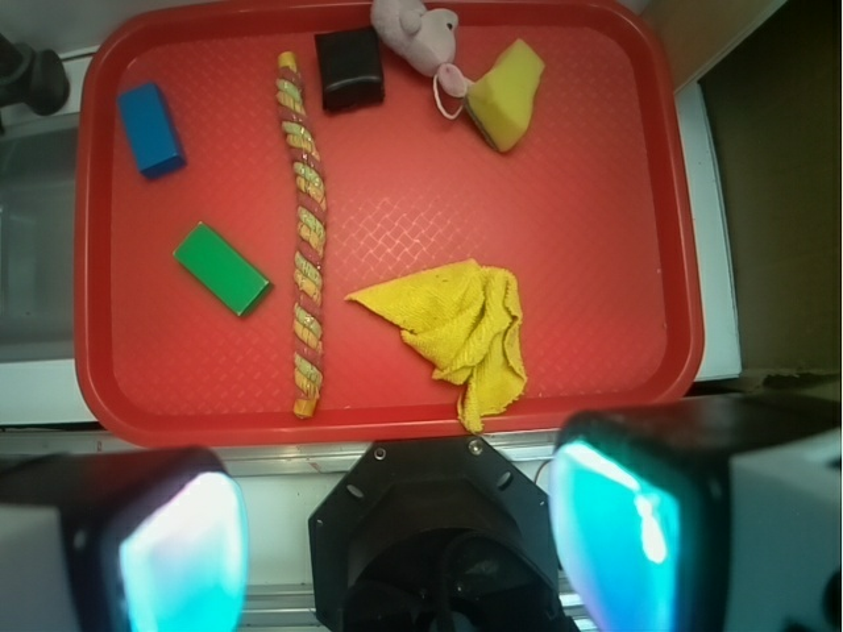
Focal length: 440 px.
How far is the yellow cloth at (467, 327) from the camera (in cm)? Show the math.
Physical span ≈ 10.6 cm
Edges: (417, 273), (523, 388)
Apparent span = √((523 - 417)² + (388 - 273)²) = 156 px
Distance = focal length · physical span / apparent span = 440 · 10.6 / 156 = 29.9 cm
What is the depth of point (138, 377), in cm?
30.3
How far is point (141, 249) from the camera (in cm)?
31.0
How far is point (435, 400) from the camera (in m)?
0.302
